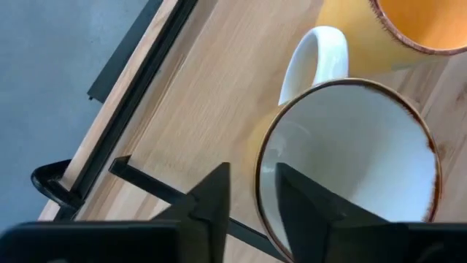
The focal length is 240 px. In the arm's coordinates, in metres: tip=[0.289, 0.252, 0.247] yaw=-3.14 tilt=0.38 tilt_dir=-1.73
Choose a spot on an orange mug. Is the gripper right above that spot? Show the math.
Orange mug: pixel (380, 28)
Where the gripper would land: (238, 156)
Offset right in the image ≈ 0.071 m
Offset up in the image ≈ 0.077 m
Image right, in the arm's axes = (cos(yaw), sin(yaw)) = (cos(-3.14), sin(-3.14)) = (-1.000, -0.002)
Image up, in the arm's axes = (-sin(yaw), cos(yaw)) = (0.002, -1.000)
Move = offset right × image right + offset up × image up = 0.071 × (-1.000, -0.002) + 0.077 × (0.002, -1.000) = (-0.071, -0.077) m
Goal = tip + move = (0.289, 0.252) + (-0.071, -0.077) = (0.218, 0.175) m
Length of the move = √((-0.071)² + (-0.077)²) = 0.105 m
Lined up (within 0.02 m)? 0.105 ≥ 0.02, so no
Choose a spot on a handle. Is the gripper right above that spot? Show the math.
Handle: pixel (325, 42)
Where the gripper would land: (238, 156)
Offset right in the image ≈ 0.037 m
Offset up in the image ≈ 0.066 m
Image right, in the arm's axes = (cos(yaw), sin(yaw)) = (cos(-3.14), sin(-3.14)) = (-1.000, -0.002)
Image up, in the arm's axes = (-sin(yaw), cos(yaw)) = (0.002, -1.000)
Move = offset right × image right + offset up × image up = 0.037 × (-1.000, -0.002) + 0.066 × (0.002, -1.000) = (-0.037, -0.066) m
Goal = tip + move = (0.289, 0.252) + (-0.037, -0.066) = (0.252, 0.186) m
Length of the move = √((-0.037)² + (-0.066)²) = 0.076 m
Lined up (within 0.02 m)? 0.076 ≥ 0.02, so no
